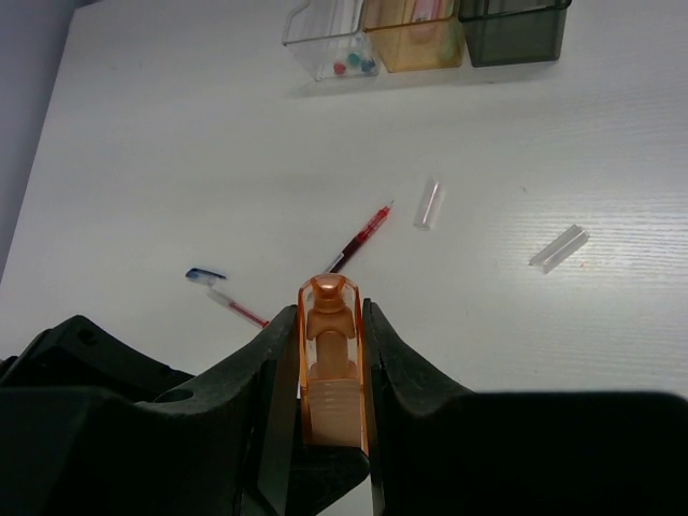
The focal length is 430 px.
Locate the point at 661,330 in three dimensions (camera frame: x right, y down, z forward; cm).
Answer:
(21.3, 4.7, 28.4)

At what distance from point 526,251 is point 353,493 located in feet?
0.778

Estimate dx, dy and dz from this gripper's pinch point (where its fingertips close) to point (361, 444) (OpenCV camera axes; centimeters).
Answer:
(1.1, 5.1, 1.2)

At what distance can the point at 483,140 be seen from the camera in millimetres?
364

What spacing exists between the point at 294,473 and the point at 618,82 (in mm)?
366

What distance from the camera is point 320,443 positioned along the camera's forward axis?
15.8 centimetres

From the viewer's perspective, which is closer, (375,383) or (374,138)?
(375,383)

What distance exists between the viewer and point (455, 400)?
3.4cm

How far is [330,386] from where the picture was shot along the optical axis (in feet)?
0.493

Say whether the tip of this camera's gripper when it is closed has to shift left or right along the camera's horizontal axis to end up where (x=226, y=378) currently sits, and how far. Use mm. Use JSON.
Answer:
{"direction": "left", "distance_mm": 19}

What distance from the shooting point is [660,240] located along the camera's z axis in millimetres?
296

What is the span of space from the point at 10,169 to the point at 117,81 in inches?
8.31

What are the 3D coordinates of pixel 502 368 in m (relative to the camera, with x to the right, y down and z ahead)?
(0.117, 0.080, 0.317)

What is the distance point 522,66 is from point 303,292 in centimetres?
33.2

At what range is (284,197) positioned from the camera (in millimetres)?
431

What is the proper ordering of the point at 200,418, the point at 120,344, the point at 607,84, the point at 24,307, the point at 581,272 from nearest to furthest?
the point at 200,418 → the point at 120,344 → the point at 581,272 → the point at 607,84 → the point at 24,307

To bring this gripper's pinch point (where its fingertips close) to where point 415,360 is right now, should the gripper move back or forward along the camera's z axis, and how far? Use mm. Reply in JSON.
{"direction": "back", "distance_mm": 55}

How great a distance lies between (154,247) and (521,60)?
0.422 meters

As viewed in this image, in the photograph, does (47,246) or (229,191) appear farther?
(47,246)

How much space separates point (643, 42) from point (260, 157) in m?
0.354

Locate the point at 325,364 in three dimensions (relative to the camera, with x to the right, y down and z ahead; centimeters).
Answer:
(-0.7, 3.6, 14.8)

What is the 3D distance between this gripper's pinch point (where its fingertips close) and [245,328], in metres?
0.284

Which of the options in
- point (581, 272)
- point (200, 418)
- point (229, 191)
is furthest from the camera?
point (229, 191)

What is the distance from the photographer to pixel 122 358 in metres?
0.160

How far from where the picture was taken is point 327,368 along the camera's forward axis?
0.485 feet

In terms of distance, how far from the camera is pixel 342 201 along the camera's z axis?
0.404m

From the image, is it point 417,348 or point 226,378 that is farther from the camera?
point 417,348
